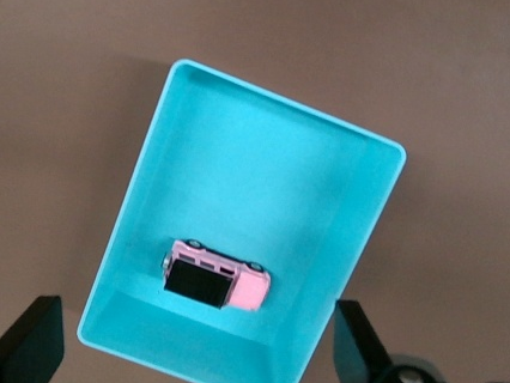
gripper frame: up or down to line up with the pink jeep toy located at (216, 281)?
In the gripper's own frame, pointing straight at the pink jeep toy located at (216, 281) requires the gripper to move down.
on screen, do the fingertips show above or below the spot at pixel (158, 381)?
The fingertips appear above the spot at pixel (158, 381) in the picture.
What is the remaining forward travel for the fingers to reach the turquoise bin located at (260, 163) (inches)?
15.0 inches or so.
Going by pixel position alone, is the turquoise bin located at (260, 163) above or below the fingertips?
In the picture, the turquoise bin located at (260, 163) is above the fingertips.
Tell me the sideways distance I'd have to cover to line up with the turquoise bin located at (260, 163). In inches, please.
1.8 inches to the right to line up with the turquoise bin located at (260, 163).
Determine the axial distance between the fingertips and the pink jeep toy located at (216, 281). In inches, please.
Estimated 13.8 inches.
